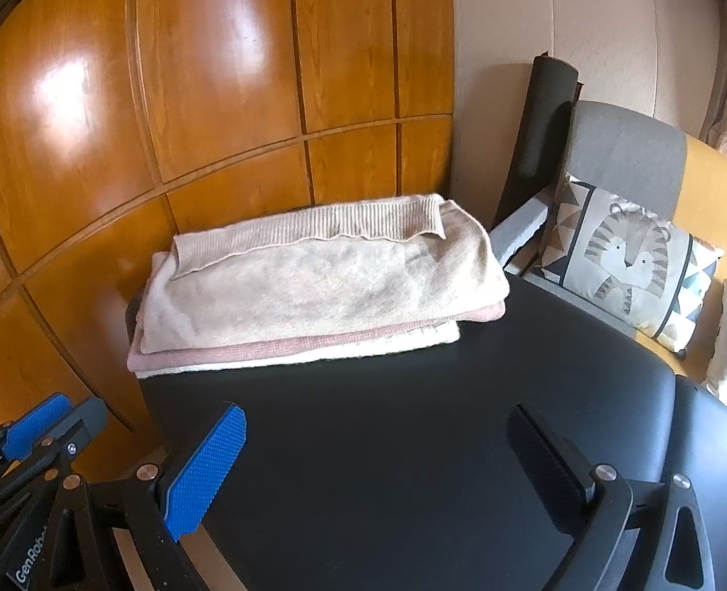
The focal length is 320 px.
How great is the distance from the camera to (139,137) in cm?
45.1

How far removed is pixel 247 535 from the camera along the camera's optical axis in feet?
0.677

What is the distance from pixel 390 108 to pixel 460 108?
1.260 ft

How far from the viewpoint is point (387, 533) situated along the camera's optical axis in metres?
0.212

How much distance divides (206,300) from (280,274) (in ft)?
0.297

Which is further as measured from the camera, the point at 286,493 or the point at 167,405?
the point at 167,405

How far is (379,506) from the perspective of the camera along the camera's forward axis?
0.763ft

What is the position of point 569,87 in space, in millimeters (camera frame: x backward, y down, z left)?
(-687, -684, -646)

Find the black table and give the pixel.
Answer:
(405, 459)

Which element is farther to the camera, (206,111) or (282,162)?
(282,162)

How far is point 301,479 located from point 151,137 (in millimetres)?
650

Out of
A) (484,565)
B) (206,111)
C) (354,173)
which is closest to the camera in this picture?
(484,565)

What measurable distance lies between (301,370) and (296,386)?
0.022 metres

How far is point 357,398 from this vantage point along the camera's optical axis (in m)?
0.324

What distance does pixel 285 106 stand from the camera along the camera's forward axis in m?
0.674

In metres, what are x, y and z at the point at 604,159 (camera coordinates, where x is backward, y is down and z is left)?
(-0.640, -0.397, -0.668)

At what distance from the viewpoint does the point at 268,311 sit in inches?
12.47

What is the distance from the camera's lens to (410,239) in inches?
14.10
